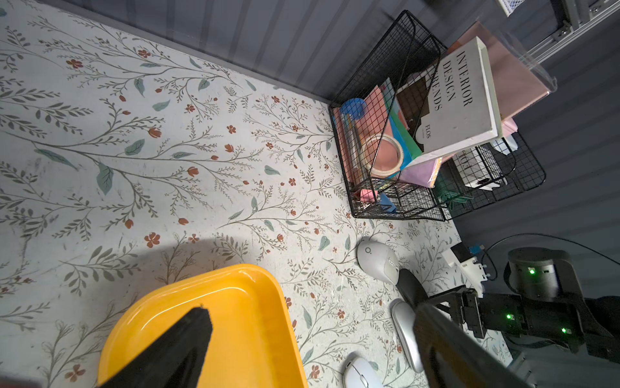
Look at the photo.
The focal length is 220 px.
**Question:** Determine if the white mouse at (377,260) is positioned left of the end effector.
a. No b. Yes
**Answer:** a

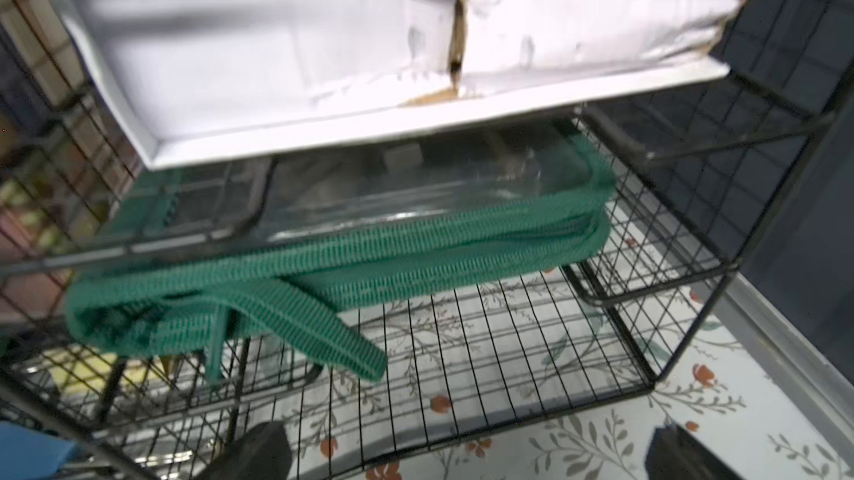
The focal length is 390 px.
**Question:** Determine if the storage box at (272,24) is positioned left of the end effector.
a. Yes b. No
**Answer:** a

